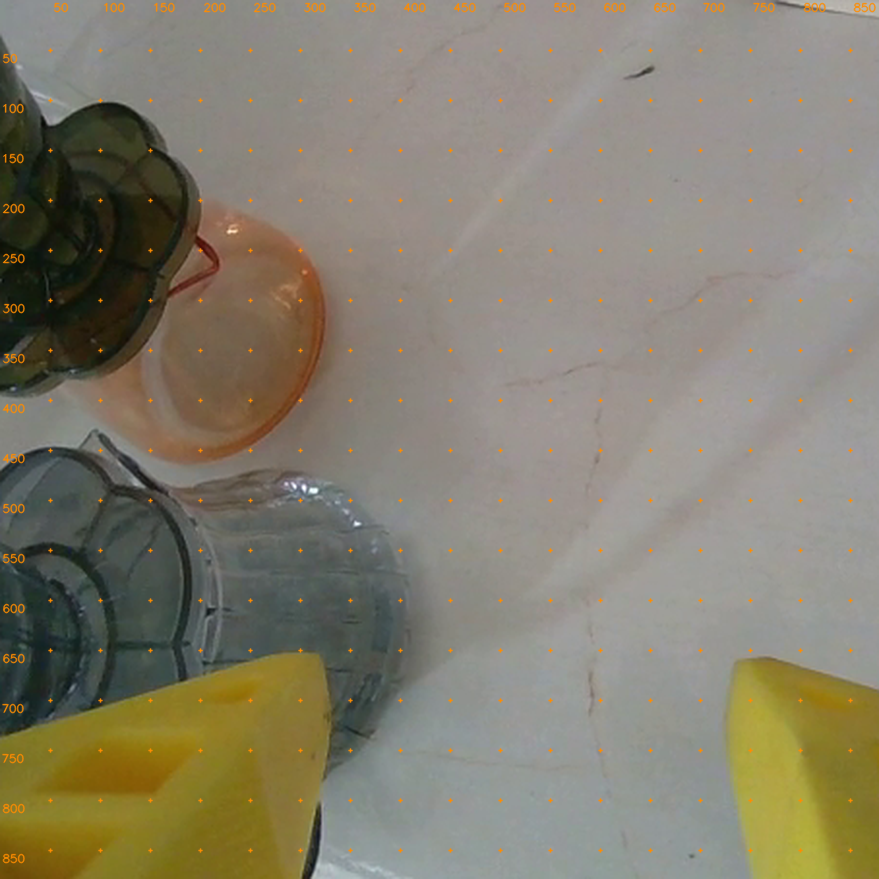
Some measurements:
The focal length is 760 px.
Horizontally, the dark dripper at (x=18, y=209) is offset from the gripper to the left.
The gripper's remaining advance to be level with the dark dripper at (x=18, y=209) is 11.8 cm.
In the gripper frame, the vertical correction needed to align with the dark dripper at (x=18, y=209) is 3.6 cm up.
